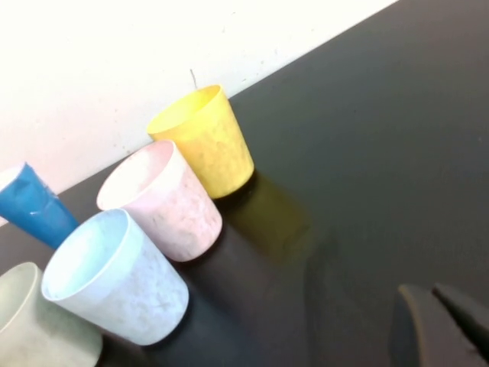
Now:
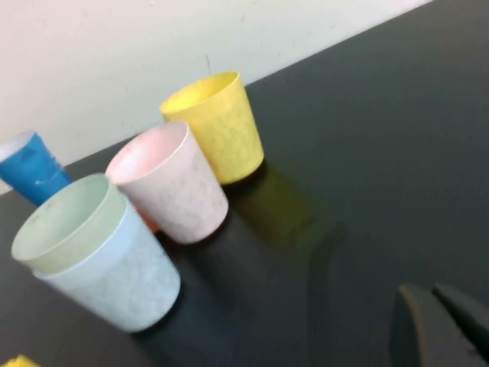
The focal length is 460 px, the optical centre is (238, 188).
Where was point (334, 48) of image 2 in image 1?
[316, 51]
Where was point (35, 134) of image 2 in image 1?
[26, 165]
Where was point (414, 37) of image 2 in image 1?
[394, 33]
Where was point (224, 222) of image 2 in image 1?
[219, 238]
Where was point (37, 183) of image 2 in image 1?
[31, 213]
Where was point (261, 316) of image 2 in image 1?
[262, 330]
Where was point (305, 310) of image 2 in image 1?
[304, 320]
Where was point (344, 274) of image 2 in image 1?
[341, 280]
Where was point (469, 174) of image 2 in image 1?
[457, 169]
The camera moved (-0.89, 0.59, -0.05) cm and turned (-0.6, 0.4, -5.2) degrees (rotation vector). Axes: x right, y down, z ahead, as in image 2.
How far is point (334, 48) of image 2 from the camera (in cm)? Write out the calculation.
In image 1: (316, 51)
Lens distortion: small
Corrected for the turn = (316, 51) rotated by (0.6, -0.4, 5.2) degrees = (325, 53)
Disparity in x = 325 − 334 = -9 px, too small to triangulate
Depth ≈ 49.0 cm
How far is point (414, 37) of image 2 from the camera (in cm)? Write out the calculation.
In image 1: (394, 33)
Lens distortion: small
Corrected for the turn = (394, 33) rotated by (0.6, -0.4, 5.2) degrees = (405, 43)
Disparity in x = 405 − 414 = -9 px, too small to triangulate
Depth ≈ 43.0 cm
